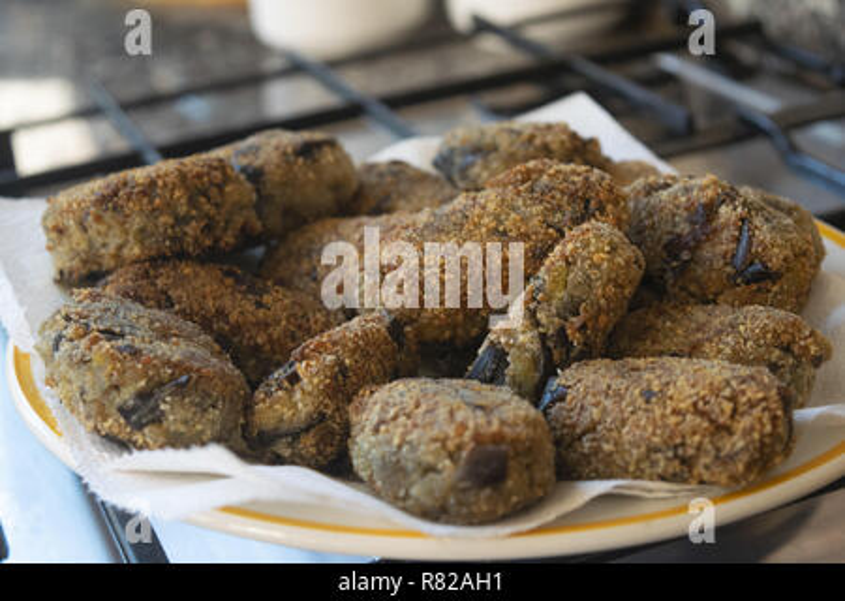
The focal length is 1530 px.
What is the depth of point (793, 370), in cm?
41.1
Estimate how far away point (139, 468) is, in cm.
39.2
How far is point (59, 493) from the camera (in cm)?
43.3
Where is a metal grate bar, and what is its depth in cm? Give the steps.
Pixel: (599, 77)
Edges: (474, 17), (691, 123)
Apparent span = sqrt((691 - 474)**2 + (123 - 17)**2) = 242 px
Actual span ~ 9.9 cm
Depth = focal length * actual span / apparent span = 1530 * 9.9 / 242 = 62.6 cm
